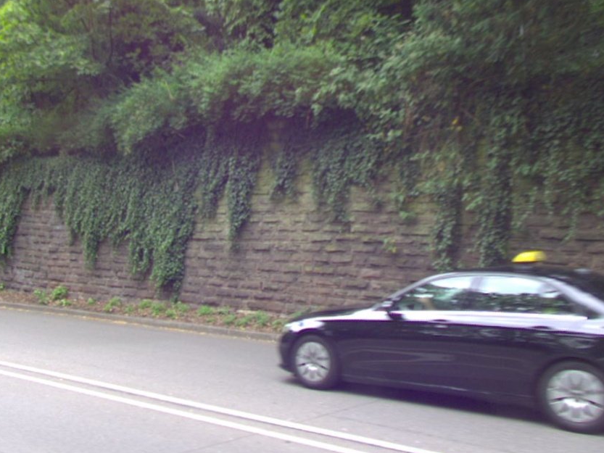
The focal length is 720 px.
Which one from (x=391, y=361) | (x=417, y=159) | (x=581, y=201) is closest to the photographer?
(x=391, y=361)

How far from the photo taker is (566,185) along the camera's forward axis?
1037 cm

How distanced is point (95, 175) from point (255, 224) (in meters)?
5.34

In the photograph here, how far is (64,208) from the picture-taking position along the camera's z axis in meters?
18.5

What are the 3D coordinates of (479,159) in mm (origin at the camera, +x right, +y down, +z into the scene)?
(2660, -973, 11263)

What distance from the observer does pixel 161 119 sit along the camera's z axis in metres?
14.7

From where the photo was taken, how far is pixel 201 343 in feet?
40.5

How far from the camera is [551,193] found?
10509mm

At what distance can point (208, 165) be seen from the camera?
14782mm

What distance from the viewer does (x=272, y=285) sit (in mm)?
13721

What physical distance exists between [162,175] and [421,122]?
21.0 feet

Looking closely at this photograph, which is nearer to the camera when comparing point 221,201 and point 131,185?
point 221,201

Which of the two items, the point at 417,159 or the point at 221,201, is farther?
the point at 221,201

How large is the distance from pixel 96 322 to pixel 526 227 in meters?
9.35

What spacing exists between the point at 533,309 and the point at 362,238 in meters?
5.27

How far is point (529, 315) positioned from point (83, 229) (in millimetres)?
12037

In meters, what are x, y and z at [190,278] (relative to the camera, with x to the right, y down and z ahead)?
(-2.38, 1.09, 15.18)

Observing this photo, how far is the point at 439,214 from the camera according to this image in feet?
38.1

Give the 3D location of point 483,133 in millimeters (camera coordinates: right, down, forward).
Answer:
(2707, -1343, 11203)

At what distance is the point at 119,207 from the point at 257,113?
4.77 meters

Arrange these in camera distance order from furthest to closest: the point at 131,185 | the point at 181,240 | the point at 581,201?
1. the point at 131,185
2. the point at 181,240
3. the point at 581,201

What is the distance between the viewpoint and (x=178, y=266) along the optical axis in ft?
50.0

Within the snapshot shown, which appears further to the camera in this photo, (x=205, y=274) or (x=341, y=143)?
(x=205, y=274)
